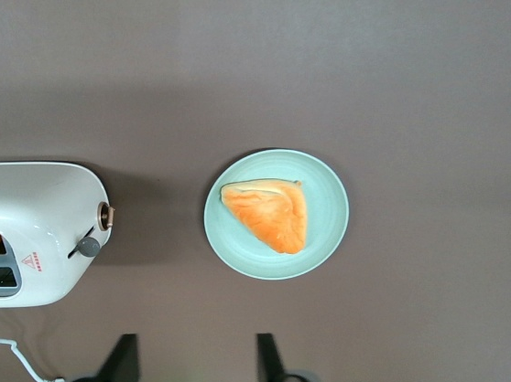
Q1. Suppose a grasp at the current spot misses the triangular pastry. Seen from the camera, which side of the triangular pastry did the empty grasp land on, right or left?
A1. Left

Q2. Shifting the gripper to the camera's left: is that moving closer to the triangular pastry?
A2. No

